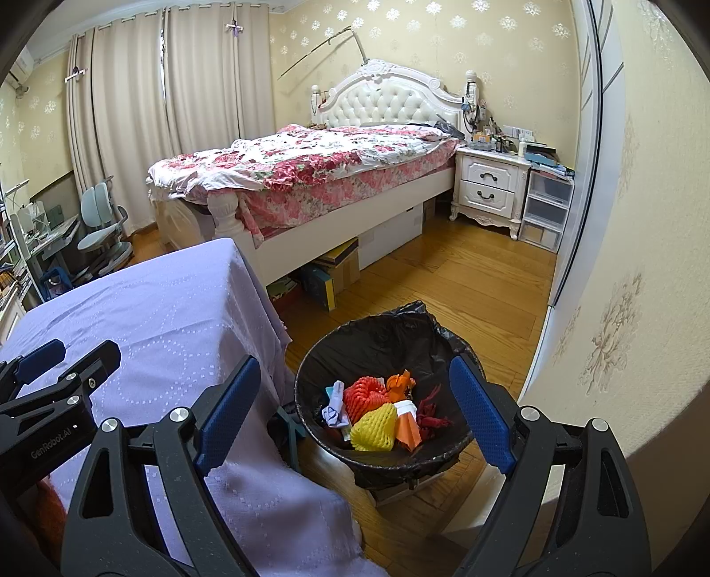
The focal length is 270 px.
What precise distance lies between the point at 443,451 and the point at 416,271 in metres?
1.208

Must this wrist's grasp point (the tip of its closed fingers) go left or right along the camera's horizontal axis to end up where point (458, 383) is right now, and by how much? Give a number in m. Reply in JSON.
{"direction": "right", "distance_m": 0.041}

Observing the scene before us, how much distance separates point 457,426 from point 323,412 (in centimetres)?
19.3

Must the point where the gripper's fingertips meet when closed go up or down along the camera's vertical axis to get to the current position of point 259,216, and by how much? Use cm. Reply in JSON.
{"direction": "up", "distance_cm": 25.6}

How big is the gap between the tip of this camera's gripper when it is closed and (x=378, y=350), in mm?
348

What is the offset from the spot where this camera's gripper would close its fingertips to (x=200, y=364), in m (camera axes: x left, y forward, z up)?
(0.154, 0.102, -0.040)

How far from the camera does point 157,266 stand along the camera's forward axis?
417 millimetres

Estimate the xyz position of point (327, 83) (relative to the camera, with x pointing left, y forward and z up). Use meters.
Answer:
(0.326, 2.481, 2.320)

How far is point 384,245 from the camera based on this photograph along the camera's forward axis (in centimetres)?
150.4

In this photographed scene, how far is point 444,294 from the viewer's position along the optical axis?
1258 mm

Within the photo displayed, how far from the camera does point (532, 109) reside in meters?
1.425

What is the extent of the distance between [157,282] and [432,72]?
8.193ft

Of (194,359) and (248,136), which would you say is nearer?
(194,359)

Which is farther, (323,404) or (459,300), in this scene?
(459,300)

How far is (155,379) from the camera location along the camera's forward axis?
214 millimetres

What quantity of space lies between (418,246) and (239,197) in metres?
1.171

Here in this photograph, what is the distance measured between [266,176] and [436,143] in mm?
1191

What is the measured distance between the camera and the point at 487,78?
4.934 feet

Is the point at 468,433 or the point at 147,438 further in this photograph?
the point at 468,433

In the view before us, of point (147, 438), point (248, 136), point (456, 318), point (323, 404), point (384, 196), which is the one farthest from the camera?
point (248, 136)

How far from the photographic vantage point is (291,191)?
2.884 feet

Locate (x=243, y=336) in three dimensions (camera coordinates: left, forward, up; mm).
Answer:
(156, 354, -68)

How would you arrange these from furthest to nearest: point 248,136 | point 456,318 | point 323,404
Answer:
point 248,136 → point 456,318 → point 323,404

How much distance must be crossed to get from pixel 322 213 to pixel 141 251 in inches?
82.25

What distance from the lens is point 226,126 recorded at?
250.5 cm

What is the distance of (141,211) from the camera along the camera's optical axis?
85.95 inches

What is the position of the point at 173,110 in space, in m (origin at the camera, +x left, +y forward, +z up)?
(1.926, 1.942, 1.858)
